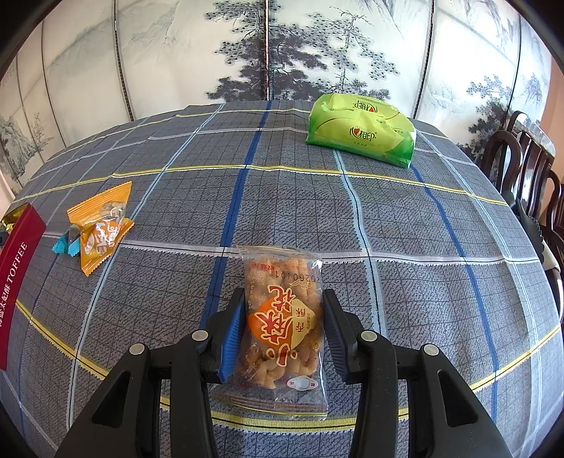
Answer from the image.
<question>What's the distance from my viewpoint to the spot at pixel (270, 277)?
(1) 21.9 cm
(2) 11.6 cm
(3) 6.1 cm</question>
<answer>2</answer>
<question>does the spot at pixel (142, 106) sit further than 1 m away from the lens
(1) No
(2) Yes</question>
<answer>1</answer>
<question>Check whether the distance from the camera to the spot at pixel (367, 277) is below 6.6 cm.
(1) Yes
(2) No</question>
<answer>2</answer>
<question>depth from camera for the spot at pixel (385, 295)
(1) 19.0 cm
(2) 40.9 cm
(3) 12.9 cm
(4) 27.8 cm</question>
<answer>3</answer>
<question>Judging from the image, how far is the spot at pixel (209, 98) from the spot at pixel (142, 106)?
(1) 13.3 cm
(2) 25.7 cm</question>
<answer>2</answer>
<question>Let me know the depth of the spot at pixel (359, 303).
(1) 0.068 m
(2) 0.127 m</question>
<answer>2</answer>
